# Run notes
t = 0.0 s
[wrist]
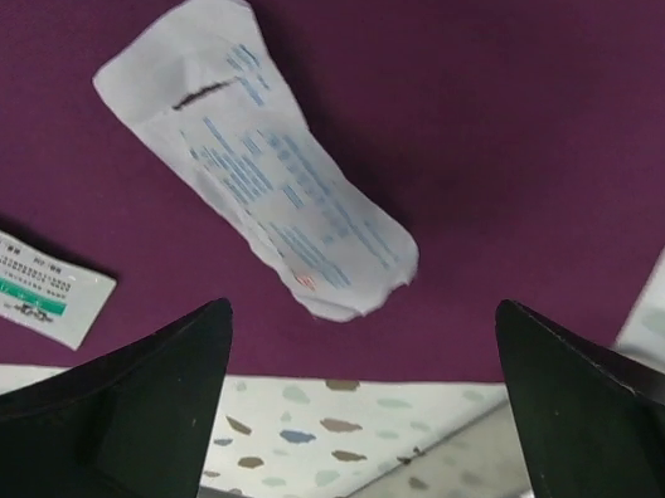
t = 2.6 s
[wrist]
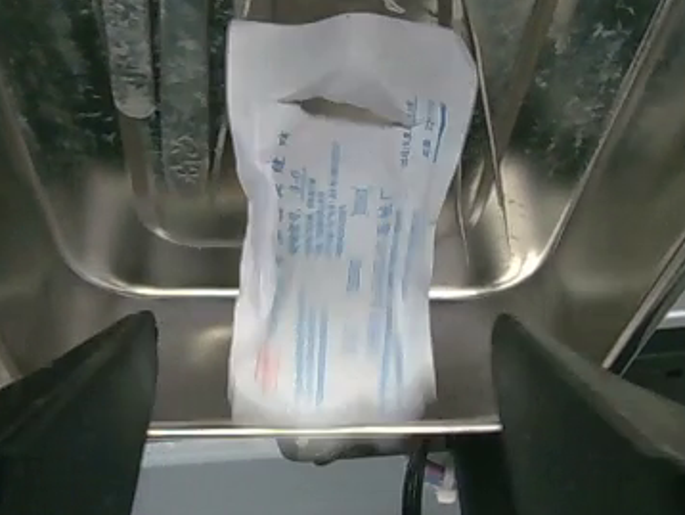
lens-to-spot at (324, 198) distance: 17 cm
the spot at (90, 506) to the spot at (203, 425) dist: 11 cm
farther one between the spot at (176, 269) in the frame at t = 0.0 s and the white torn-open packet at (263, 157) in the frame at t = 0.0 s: The spot at (176, 269) in the frame at t = 0.0 s
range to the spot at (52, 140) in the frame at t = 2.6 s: 18 cm
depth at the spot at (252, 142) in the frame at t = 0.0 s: 14 cm
